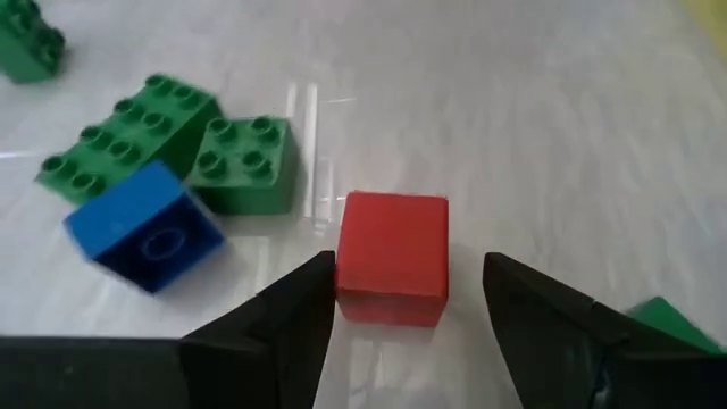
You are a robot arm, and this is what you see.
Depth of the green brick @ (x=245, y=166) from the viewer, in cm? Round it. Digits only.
12
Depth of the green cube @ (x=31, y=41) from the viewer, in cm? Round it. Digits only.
18
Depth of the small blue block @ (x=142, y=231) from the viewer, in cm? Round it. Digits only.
10
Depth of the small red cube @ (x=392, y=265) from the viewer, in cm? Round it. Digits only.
9
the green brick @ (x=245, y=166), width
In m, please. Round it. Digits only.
0.04
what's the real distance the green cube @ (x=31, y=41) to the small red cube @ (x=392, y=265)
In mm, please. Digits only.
215
